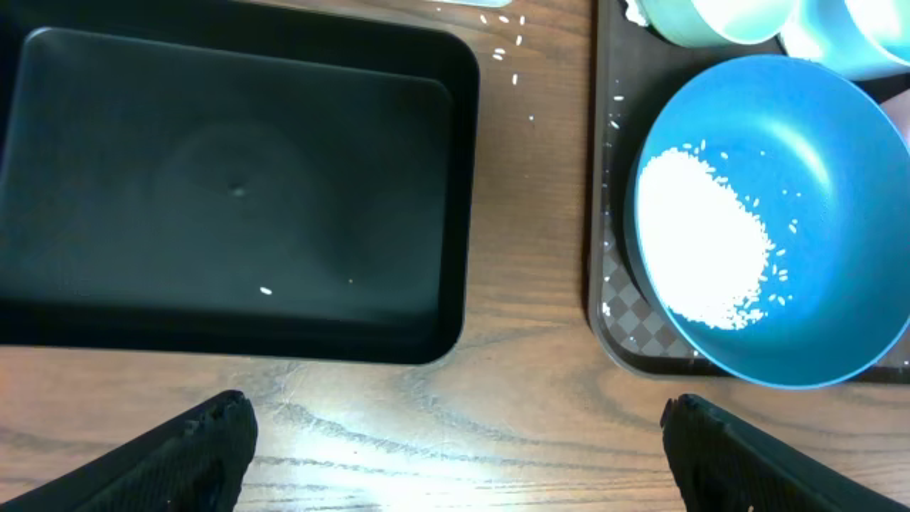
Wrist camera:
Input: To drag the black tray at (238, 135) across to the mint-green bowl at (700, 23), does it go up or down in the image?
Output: up
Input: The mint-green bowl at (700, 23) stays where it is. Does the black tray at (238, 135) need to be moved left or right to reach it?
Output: right
